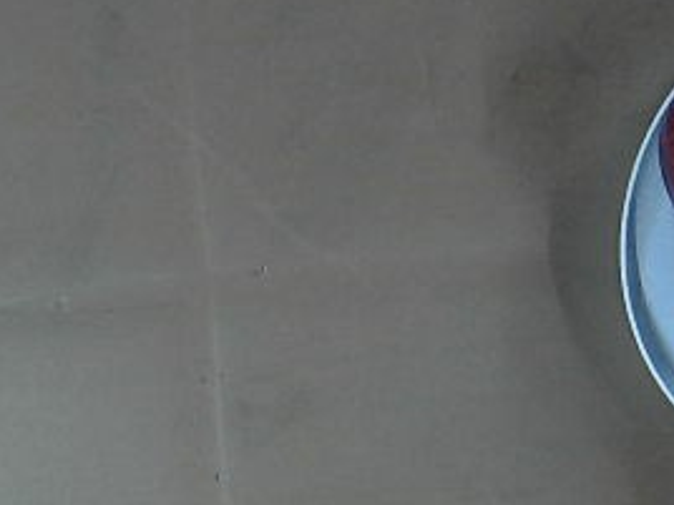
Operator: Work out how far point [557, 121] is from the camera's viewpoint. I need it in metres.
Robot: About 0.450 m
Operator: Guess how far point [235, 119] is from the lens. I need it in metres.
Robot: About 0.432 m
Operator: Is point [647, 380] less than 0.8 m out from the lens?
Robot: Yes
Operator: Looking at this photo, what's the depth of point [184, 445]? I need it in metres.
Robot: About 0.432 m
